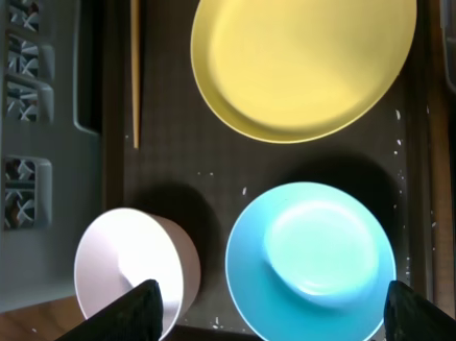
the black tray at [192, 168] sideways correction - 7 centimetres left
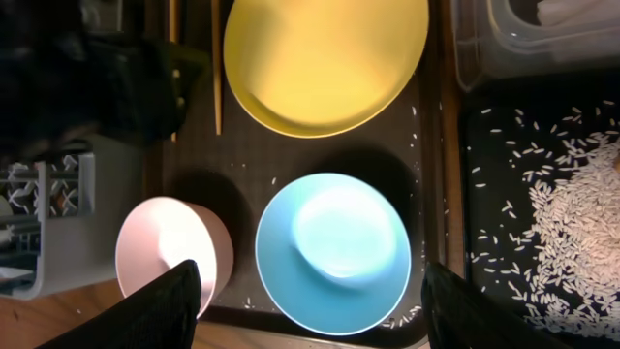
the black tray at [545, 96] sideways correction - 18 centimetres right
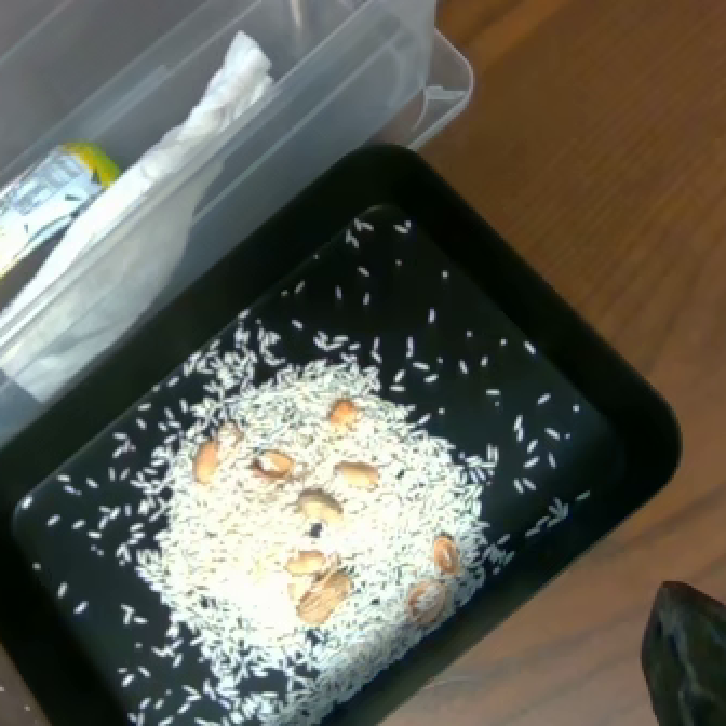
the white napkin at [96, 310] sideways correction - 9 centimetres left
